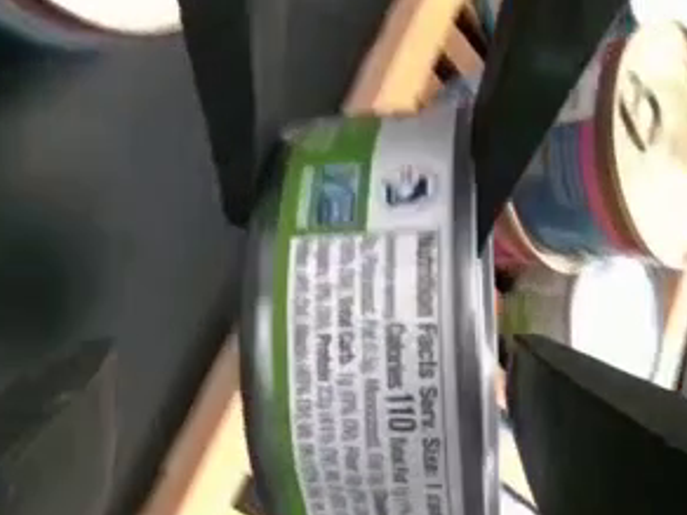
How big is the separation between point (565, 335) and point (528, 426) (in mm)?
236

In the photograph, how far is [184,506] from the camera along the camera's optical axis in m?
0.225

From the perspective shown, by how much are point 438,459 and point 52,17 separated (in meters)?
0.138

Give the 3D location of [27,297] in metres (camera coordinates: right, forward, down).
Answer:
(-0.089, 0.207, 0.011)

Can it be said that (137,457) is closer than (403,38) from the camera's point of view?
Yes

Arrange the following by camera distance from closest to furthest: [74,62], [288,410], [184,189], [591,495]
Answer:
[591,495]
[288,410]
[74,62]
[184,189]

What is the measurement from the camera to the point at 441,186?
0.370 feet

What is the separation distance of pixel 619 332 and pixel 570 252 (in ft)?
0.239

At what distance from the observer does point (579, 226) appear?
27.1 centimetres

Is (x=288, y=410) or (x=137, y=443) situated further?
(x=137, y=443)

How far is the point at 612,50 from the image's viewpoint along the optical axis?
0.262 m

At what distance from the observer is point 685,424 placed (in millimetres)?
82

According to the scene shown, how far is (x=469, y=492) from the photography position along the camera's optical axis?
109mm

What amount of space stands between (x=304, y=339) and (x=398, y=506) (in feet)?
0.090

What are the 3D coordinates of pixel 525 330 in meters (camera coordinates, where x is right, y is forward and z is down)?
(0.076, 0.343, 0.031)

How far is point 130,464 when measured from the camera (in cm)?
23.0

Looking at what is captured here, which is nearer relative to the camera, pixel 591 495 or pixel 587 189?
pixel 591 495

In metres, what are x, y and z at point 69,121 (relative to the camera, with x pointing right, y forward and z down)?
(-0.081, 0.216, -0.040)

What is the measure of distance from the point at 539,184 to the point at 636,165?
0.030 m

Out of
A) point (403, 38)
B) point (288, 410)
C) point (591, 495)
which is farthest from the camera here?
point (403, 38)

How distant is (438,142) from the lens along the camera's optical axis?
4.66 inches

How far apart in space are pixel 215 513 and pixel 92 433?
0.502ft

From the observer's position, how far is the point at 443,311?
0.105m
